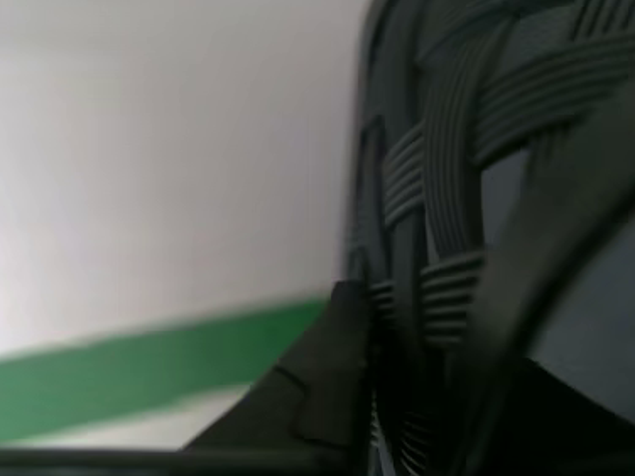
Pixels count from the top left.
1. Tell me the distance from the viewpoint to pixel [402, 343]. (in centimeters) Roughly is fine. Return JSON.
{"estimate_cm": 9}
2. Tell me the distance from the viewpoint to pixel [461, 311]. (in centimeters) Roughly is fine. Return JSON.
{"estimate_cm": 9}
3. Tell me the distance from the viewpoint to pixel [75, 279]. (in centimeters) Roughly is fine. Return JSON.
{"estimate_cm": 14}
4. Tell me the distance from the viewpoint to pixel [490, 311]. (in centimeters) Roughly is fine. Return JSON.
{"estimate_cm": 8}
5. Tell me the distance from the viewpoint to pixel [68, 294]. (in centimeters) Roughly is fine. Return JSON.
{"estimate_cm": 14}
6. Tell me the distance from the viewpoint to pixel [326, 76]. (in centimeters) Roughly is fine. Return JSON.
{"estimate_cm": 14}
